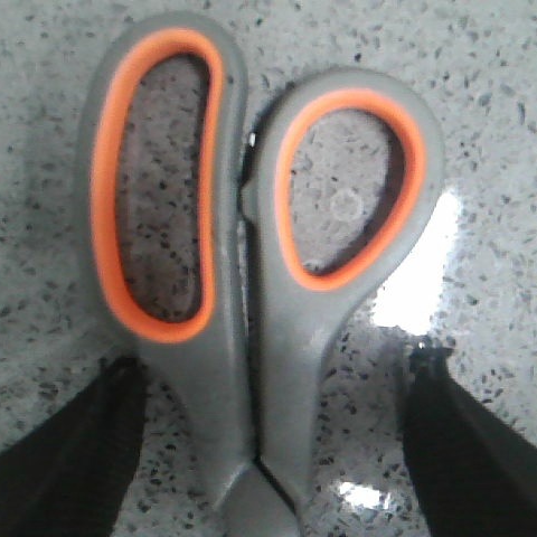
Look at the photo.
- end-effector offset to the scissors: Left 0.5 cm, down 1.2 cm and back 0.1 cm.
